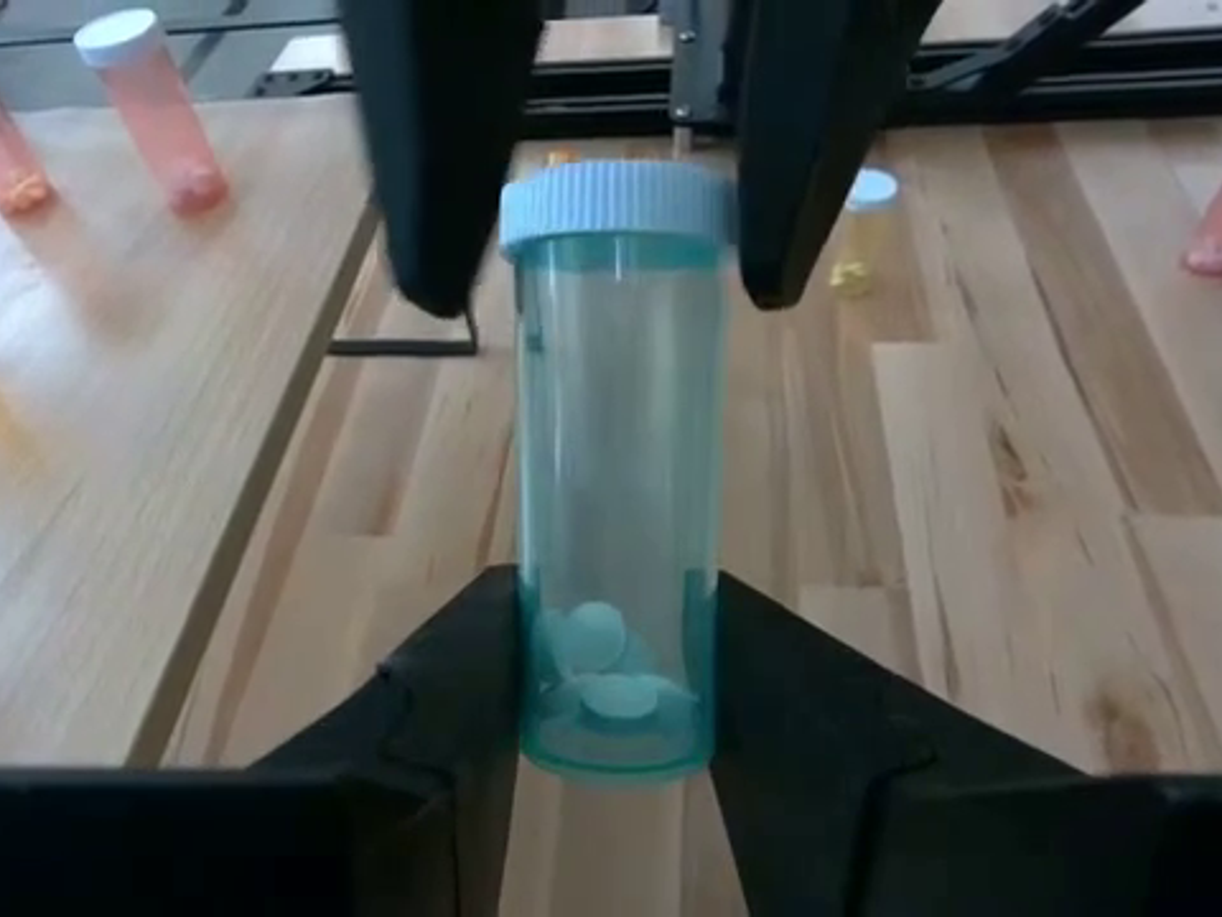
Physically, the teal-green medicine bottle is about 6.5 cm in length.
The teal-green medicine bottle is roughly 2.2 cm across.
